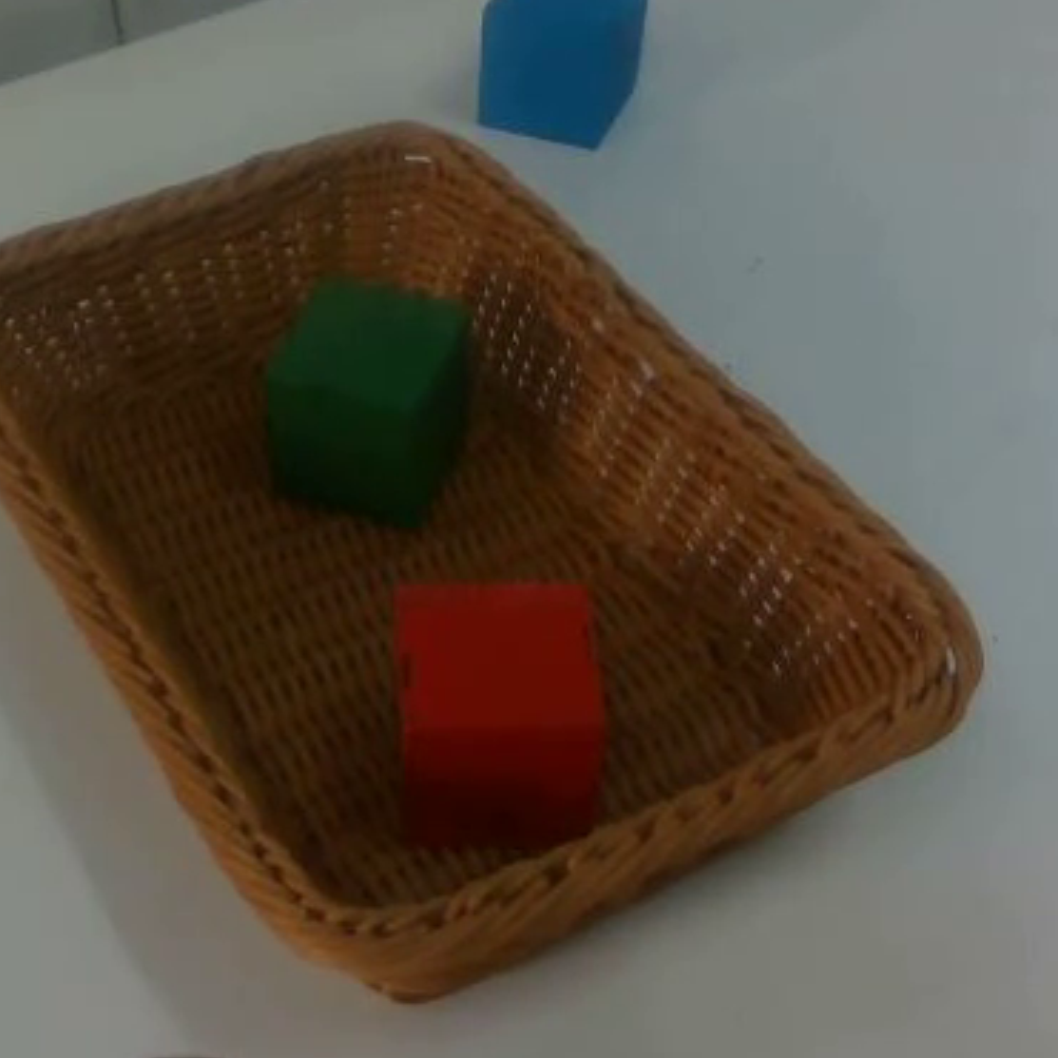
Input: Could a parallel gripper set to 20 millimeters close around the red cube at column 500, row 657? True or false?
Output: false
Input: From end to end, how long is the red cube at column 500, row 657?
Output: Somewhere around 67 millimeters.
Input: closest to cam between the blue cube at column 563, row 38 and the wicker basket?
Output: The wicker basket, I think.
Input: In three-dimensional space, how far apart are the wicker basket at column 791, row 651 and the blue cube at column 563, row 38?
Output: The distance is about 291 millimeters.
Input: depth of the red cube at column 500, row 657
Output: Maybe 435 millimeters.
